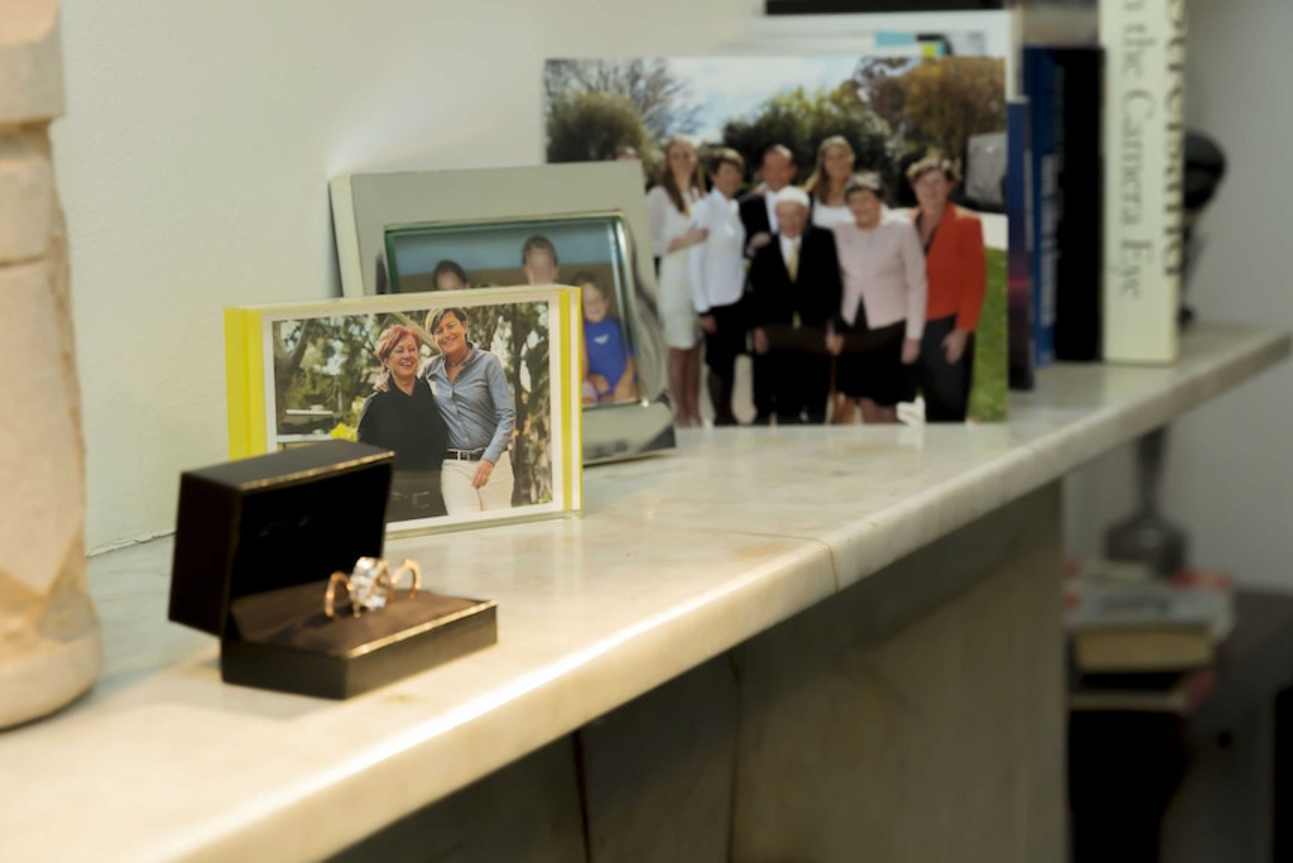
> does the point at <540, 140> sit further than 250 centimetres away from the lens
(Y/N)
N
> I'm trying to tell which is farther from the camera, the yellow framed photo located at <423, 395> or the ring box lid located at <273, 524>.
the yellow framed photo
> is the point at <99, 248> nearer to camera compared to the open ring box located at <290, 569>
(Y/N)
N
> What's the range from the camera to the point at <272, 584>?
71.1 centimetres
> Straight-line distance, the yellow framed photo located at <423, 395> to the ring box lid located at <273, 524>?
13.9 centimetres
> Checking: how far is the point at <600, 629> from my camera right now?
73.1 centimetres
